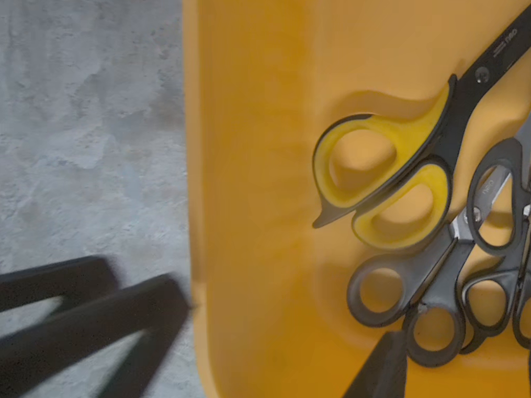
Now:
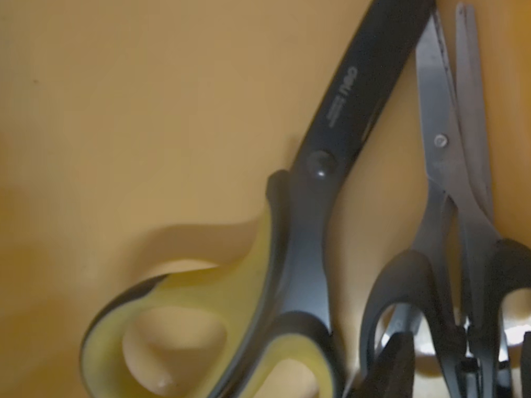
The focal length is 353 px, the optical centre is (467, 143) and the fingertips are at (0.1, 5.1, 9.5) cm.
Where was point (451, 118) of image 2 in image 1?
out of view
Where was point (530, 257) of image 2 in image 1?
out of view
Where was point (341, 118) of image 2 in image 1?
[500, 54]
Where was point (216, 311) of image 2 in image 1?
[398, 140]
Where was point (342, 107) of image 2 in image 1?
[503, 48]
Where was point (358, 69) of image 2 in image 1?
[517, 31]
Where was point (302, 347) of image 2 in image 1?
[438, 175]
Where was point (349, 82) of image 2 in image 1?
[511, 36]
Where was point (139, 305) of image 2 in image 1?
[360, 124]
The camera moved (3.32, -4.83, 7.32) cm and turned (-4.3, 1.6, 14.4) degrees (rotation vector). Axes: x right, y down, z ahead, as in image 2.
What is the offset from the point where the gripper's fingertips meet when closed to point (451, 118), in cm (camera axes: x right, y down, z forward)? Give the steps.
Same point in image 1: out of view, so can't triangulate
Depth ≈ 9.9 cm
Right of the camera = (x - centre x) × depth / focal length = (451 - 467) × 9.9 / 353 = -0.4 cm
Down from the camera = (y - centre y) × depth / focal length = (118 - 143) × 9.9 / 353 = -0.7 cm
Offset = (right, down, depth) - fingertips = (-0.4, -0.7, 9.9) - (0.1, 5.1, 9.5) = (-0.5, -5.8, 0.4) cm
Between the fingers? no
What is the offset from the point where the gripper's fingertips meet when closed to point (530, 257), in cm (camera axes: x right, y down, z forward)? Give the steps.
Same point in image 1: out of view, so can't triangulate
Depth ≈ 9.8 cm
Right of the camera ≈ 1.8 cm
Down from the camera ≈ 2.9 cm
Offset = (right, down, depth) - fingertips = (1.8, 2.9, 9.8) - (0.1, 5.1, 9.5) = (1.7, -2.2, 0.3) cm
Between the fingers? maybe
